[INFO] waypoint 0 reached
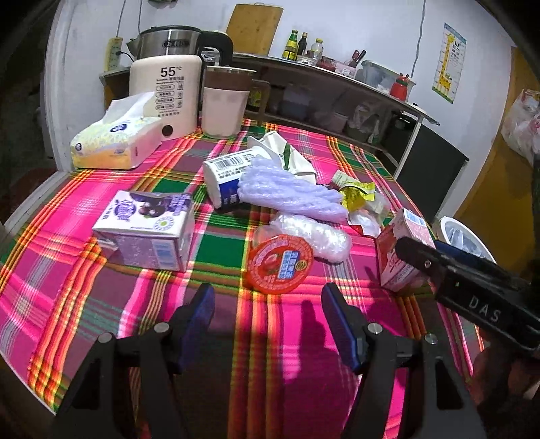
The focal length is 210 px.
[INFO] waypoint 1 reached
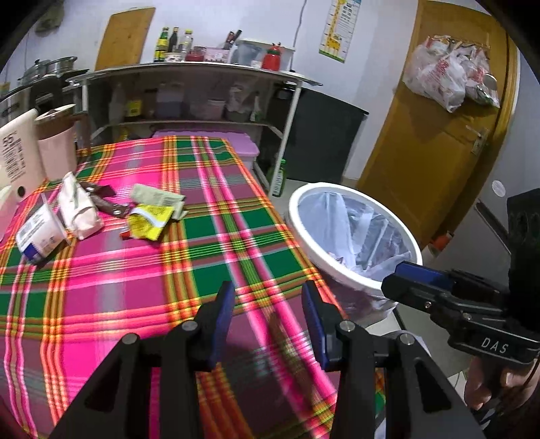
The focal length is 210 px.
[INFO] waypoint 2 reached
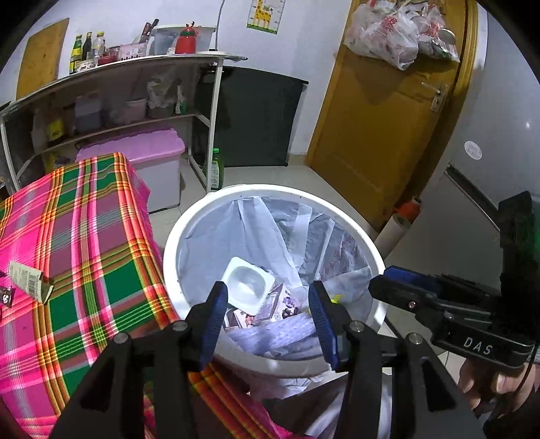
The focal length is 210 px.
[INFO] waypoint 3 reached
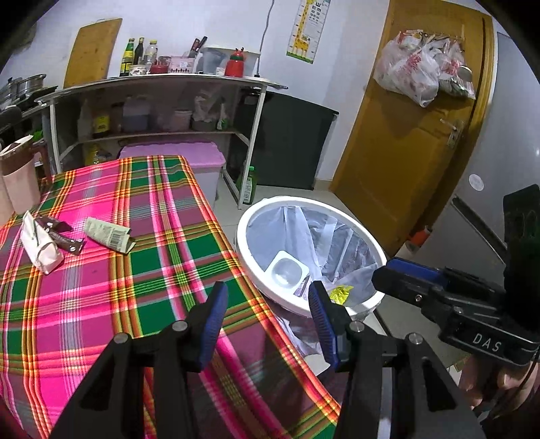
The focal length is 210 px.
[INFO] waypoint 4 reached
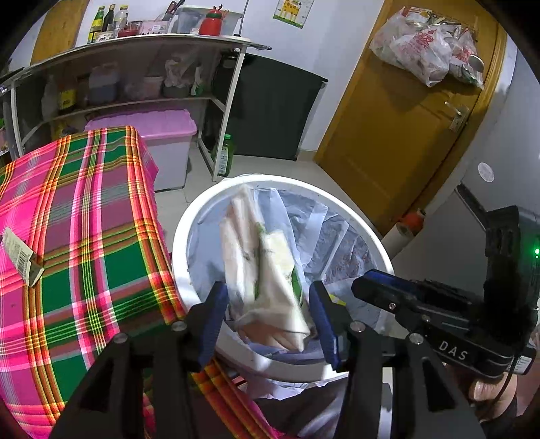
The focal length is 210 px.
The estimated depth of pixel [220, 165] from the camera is 104.3 centimetres.
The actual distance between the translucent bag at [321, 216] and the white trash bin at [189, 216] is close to 18.4 centimetres.
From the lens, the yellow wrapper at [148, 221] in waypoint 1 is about 18.9 centimetres away.
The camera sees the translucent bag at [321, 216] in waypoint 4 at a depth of 29.2 centimetres.
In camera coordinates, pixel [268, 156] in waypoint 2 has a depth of 140.4 centimetres.
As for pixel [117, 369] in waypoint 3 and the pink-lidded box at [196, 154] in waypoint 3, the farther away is the pink-lidded box at [196, 154] in waypoint 3.
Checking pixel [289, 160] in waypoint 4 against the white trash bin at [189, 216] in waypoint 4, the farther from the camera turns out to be pixel [289, 160] in waypoint 4.
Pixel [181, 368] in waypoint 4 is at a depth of 5.4 centimetres.
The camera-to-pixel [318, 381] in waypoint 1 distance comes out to 13.2 centimetres.
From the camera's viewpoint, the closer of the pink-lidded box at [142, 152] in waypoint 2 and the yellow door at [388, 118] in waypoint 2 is the pink-lidded box.
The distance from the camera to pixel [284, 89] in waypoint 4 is 105.4 centimetres.
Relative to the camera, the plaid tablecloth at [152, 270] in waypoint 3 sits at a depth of 20.5 centimetres.
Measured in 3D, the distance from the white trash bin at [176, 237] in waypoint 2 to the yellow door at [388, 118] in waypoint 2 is 123.3 centimetres.
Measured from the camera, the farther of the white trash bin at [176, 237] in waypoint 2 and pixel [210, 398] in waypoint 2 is the white trash bin at [176, 237] in waypoint 2.
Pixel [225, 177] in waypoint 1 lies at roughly 32.8 centimetres from the camera.
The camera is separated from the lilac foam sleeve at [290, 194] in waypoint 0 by 17.3 centimetres.
